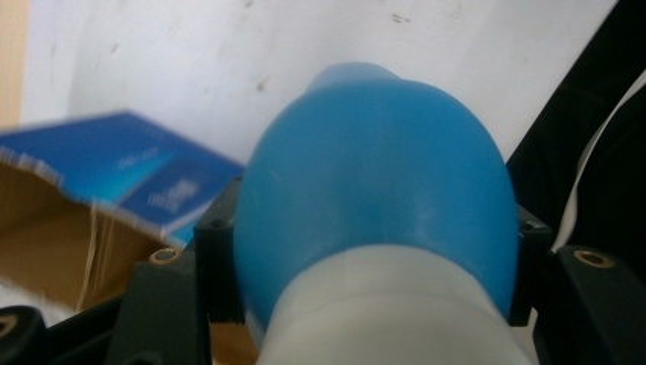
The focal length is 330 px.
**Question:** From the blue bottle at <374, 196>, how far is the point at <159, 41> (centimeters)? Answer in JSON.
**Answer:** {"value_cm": 34.6}

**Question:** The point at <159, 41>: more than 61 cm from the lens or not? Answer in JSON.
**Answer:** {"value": false}

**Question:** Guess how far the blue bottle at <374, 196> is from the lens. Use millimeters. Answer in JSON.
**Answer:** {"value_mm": 66}

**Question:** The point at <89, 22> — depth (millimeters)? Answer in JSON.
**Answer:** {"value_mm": 328}

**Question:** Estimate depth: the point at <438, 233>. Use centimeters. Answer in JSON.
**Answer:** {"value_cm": 6.5}

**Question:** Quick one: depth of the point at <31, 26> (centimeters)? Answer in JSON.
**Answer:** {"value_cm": 33.6}

